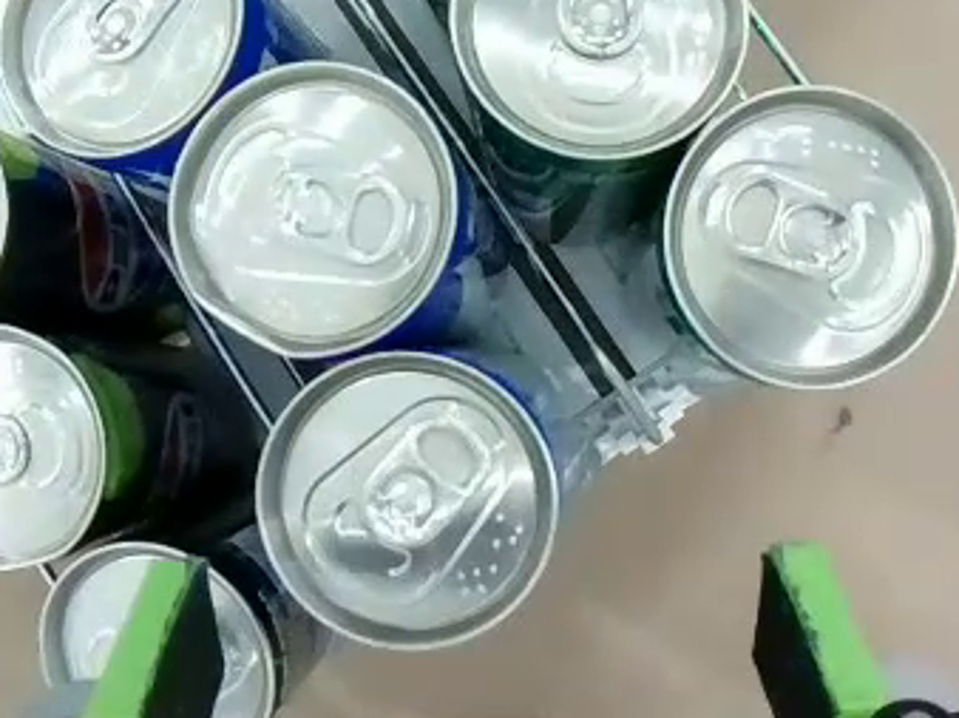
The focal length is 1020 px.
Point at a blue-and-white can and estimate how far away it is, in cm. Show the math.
Pixel: (330, 231)
Edge pixels: (172, 229), (471, 190)
Size in pixels = √((471 − 172)² + (229 − 190)²) = 302 px
Physical size ≈ 5.4 cm
Distance from the camera = focal length × physical size / size in pixels = 1020 × 5.4 / 302 = 18.2 cm
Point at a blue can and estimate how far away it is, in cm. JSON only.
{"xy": [140, 18], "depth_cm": 18.1}
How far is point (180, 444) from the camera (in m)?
0.233
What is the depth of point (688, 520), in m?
0.304
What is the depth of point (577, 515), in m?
0.307
